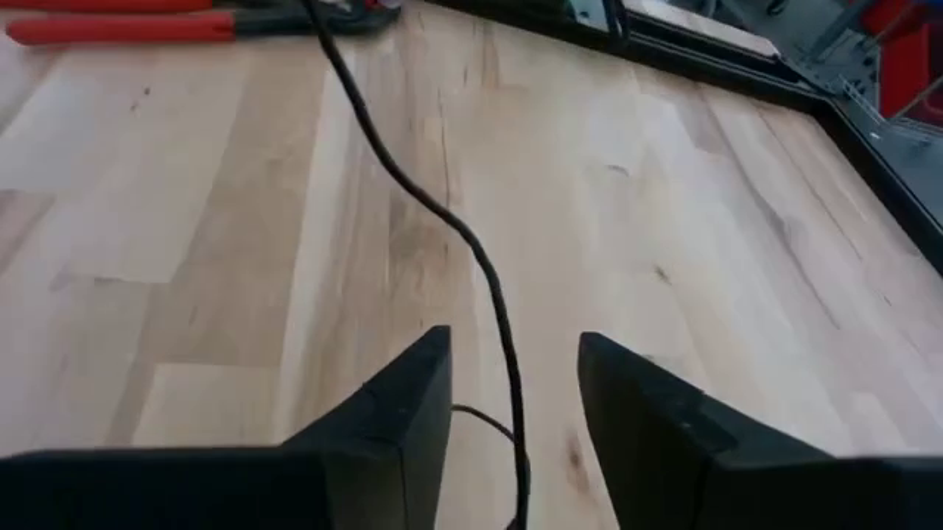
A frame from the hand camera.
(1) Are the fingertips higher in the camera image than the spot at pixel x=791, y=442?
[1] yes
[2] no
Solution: 1
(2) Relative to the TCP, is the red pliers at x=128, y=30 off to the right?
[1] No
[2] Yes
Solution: 1
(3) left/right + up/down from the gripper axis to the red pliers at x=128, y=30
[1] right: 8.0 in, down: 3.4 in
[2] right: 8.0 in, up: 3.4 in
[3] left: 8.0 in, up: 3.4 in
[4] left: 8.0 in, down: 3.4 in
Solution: 3
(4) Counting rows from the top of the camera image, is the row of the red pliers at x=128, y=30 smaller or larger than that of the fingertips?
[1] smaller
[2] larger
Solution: 1
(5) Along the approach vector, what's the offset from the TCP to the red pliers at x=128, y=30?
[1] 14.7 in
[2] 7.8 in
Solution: 2
